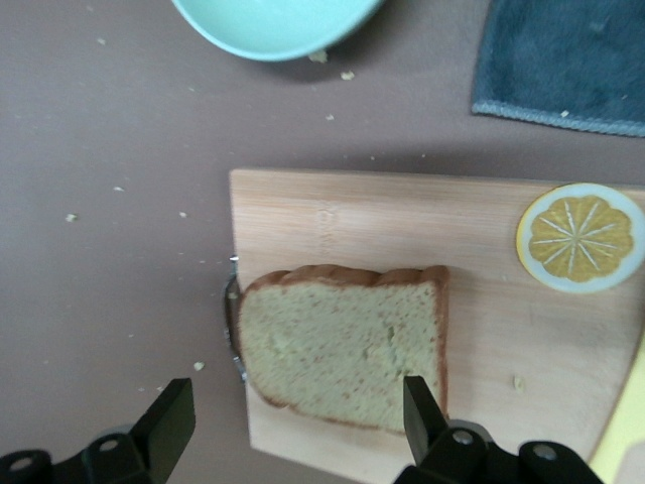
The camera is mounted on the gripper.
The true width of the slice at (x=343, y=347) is 14 cm.
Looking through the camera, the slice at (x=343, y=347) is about 25 cm away.
